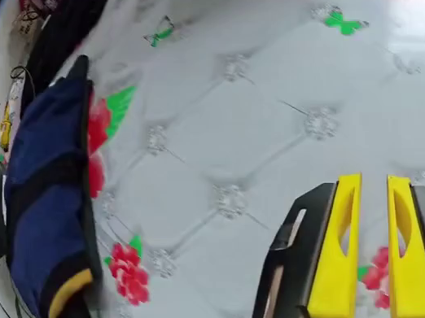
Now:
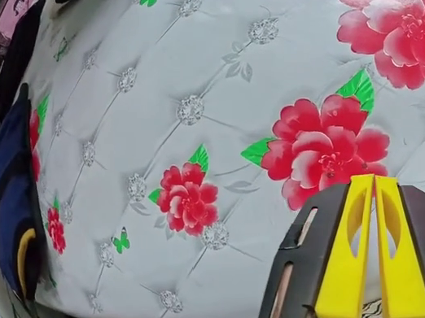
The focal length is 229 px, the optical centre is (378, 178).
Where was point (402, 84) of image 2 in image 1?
out of view
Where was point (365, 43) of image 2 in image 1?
out of view
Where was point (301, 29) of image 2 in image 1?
out of view
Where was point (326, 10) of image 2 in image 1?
out of view
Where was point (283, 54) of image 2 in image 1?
out of view
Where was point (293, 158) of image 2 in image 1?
out of view
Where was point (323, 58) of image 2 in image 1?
out of view
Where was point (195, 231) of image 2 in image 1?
hidden
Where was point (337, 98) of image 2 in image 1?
out of view
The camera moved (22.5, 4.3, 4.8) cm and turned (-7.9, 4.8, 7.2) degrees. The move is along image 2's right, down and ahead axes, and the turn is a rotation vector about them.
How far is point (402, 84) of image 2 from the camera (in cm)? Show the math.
Match in image 1: out of view, so can't triangulate
Depth by eye ≈ 24.7 cm
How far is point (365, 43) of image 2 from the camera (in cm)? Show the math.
Match in image 1: out of view, so can't triangulate
Depth by eye ≈ 23.3 cm
